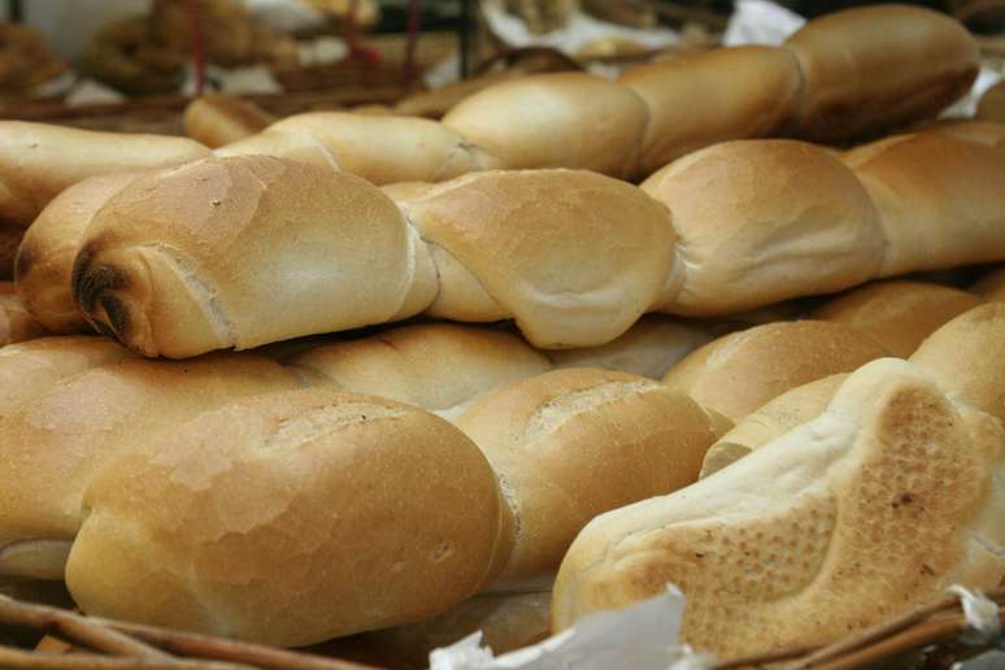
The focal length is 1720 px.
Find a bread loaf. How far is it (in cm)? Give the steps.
Position in the image: (292, 520)
Edge pixels: (74, 547), (499, 500)
Size in pixels = sqrt((499 - 74)**2 + (547 - 500)**2) = 428 px
Real size ~ 11.5 cm
Distance from the camera = focal length * real size / size in pixels = 1720 * 11.5 / 428 = 46.2 cm
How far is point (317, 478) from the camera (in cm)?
46.0
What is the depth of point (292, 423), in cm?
47.8
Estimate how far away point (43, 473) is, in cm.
49.3
